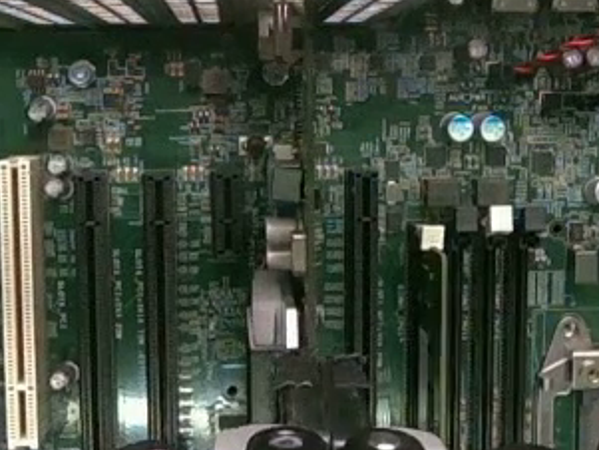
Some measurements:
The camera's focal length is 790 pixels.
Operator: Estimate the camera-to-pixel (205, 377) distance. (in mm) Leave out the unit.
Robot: 247
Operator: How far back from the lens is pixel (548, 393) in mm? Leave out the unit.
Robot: 257
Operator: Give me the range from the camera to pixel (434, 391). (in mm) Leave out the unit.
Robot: 249
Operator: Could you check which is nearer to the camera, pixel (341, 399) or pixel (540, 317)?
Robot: pixel (341, 399)
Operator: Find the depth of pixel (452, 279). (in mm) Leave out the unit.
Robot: 242
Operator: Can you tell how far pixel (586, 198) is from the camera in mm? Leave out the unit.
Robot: 247
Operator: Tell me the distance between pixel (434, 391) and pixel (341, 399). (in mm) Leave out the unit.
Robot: 113
